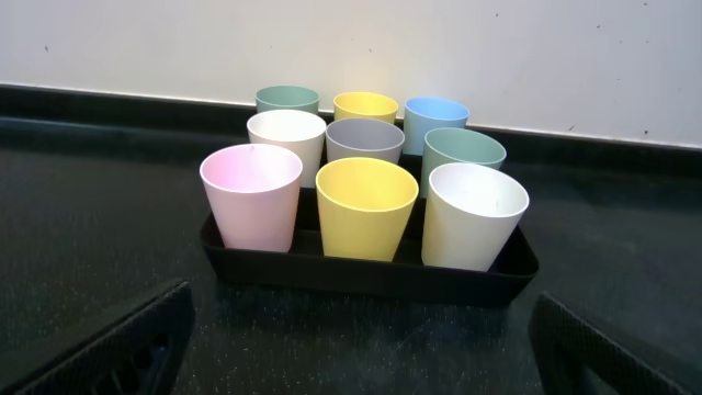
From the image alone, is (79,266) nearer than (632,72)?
Yes

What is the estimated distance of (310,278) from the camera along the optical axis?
0.27 metres

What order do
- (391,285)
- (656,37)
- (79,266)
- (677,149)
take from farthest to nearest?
(677,149), (656,37), (79,266), (391,285)

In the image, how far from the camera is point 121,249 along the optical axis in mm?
310

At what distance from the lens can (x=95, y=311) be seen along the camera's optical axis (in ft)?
0.84

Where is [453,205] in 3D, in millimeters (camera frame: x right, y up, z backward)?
(76, -5, -245)

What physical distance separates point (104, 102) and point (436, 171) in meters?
0.47

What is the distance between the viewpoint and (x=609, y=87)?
17.82 inches

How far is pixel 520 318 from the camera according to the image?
278 millimetres

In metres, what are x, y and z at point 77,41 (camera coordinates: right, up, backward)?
(-0.352, 0.208, -0.466)

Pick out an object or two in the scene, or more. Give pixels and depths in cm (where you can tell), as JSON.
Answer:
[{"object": "white cup", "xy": [474, 213]}, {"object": "pink cup", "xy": [252, 195], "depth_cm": 24.0}, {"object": "yellow cup", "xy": [368, 205]}, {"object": "black tray", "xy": [362, 281], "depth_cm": 26.9}]

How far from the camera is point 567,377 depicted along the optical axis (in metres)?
0.07

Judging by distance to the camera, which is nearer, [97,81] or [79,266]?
[79,266]

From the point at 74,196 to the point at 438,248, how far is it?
37.3cm

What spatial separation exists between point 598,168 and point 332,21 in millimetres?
417

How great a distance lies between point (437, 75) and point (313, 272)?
321 millimetres

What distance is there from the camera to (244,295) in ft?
0.91

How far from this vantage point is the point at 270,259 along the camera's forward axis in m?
0.26
